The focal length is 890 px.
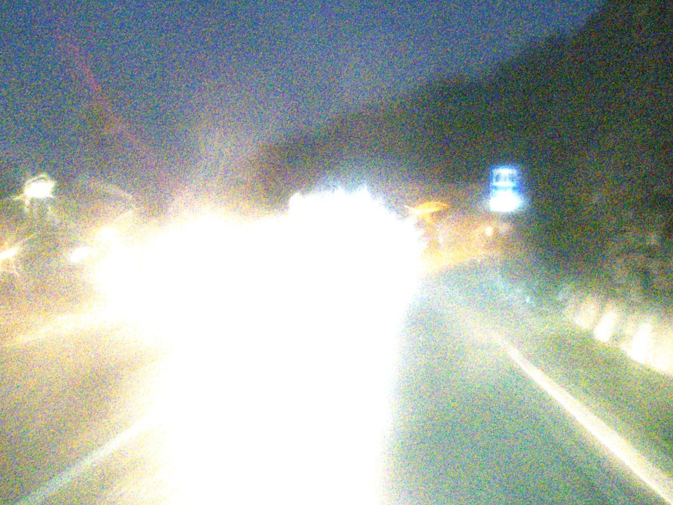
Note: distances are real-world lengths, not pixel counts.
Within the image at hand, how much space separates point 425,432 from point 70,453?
283cm

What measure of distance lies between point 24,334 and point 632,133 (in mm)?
10753

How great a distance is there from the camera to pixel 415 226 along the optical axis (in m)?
25.8

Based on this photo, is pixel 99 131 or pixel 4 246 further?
pixel 4 246

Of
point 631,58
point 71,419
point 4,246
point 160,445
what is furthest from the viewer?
point 4,246

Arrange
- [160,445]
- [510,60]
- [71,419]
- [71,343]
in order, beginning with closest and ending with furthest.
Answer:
[160,445] < [71,419] < [71,343] < [510,60]

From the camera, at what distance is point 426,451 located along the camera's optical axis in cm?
682

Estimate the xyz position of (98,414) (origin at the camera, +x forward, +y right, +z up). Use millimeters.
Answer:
(8187, -2146, -1394)

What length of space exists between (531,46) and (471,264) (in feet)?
20.1

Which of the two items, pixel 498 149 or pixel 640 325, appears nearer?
pixel 640 325

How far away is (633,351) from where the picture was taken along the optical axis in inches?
457

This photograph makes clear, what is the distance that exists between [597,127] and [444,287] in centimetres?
647

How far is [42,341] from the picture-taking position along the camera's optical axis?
14.0 meters

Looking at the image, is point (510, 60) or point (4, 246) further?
point (4, 246)

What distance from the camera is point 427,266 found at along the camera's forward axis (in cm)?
2575

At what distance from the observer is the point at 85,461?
6.44 metres

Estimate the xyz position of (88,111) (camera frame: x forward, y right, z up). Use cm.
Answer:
(2185, -597, 324)

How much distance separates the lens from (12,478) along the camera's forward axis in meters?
6.03

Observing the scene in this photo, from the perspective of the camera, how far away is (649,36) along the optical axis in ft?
60.2

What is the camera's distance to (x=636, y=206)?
1382 cm

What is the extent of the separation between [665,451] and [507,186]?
64.4 ft

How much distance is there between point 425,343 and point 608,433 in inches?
264

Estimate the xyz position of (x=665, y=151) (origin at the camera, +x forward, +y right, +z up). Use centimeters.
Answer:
(1290, 487, 143)
